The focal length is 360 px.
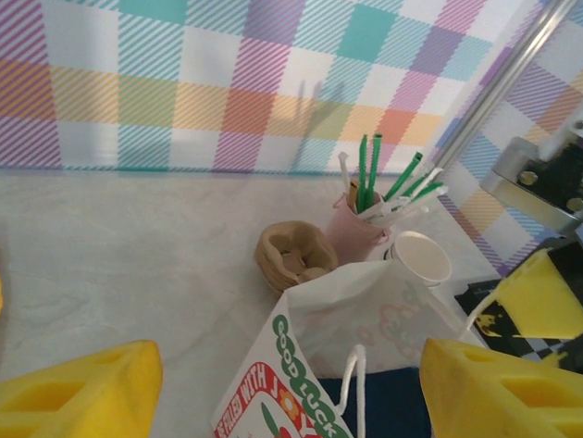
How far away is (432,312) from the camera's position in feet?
0.935

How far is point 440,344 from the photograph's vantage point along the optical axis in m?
0.084

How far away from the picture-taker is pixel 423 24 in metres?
0.662

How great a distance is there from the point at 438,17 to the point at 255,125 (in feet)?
1.268

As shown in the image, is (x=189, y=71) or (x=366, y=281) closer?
(x=366, y=281)

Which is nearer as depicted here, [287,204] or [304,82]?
[304,82]

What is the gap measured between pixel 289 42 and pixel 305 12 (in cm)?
5.0

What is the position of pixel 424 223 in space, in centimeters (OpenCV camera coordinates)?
(30.1, 1.1, 82.7)

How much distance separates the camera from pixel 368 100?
0.748m

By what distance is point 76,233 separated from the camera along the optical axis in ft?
1.695

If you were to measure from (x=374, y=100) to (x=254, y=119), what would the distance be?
25.7cm

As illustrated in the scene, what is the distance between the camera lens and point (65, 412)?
2.34 inches

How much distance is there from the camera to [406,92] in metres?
0.768

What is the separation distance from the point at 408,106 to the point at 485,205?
314 millimetres

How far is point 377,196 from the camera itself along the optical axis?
25.13 inches

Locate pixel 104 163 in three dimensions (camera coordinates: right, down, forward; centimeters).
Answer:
(-33.1, -9.8, 63.5)

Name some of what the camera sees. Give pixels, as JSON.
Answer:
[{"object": "white cord handle", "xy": [361, 392]}]

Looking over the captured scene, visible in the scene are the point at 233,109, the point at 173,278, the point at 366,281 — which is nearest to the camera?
the point at 366,281
